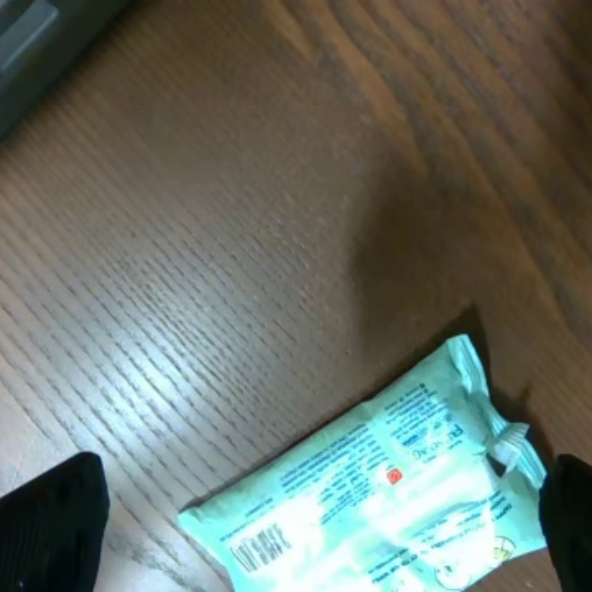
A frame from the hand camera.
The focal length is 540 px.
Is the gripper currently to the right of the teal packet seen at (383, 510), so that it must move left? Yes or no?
No
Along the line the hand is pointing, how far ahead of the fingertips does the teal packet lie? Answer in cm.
Approx. 7 centimetres.
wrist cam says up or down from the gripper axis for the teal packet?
Should be down.
